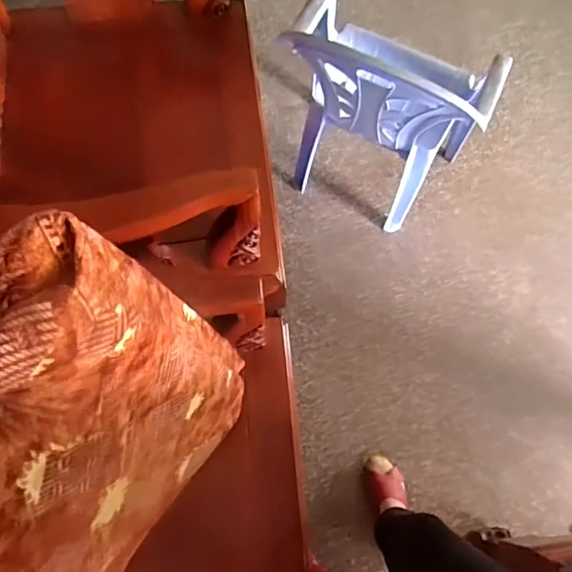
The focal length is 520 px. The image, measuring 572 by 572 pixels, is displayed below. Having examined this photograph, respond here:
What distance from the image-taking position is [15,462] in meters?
0.419

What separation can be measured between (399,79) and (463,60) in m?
0.777

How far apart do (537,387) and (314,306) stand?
0.593 meters

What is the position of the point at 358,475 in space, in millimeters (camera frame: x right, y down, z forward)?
(173, 451, 1207)

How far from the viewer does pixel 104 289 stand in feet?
1.362

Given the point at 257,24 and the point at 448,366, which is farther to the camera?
the point at 257,24

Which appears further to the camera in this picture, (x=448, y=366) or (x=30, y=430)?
(x=448, y=366)

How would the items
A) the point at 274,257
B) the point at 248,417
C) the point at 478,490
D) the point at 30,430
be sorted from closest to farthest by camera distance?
the point at 30,430 → the point at 248,417 → the point at 274,257 → the point at 478,490

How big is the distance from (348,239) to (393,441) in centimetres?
53.6

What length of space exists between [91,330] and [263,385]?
513 mm

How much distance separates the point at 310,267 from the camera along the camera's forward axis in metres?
1.370

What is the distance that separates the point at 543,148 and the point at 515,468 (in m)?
0.884

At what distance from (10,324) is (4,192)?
0.729 metres

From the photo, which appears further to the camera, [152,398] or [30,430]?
[152,398]

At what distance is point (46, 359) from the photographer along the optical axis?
0.375m

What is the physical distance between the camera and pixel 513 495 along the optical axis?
119.7cm

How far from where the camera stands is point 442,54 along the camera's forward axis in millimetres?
1485

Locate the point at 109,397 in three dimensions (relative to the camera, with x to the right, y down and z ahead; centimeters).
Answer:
(-16.0, 10.1, 47.5)

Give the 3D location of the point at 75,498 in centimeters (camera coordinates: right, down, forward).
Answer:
(-20.7, 21.1, 51.5)

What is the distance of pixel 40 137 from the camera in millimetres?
1080

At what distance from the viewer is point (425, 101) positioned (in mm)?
868

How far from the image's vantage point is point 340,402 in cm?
127.8

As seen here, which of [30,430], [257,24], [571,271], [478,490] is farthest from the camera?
[257,24]
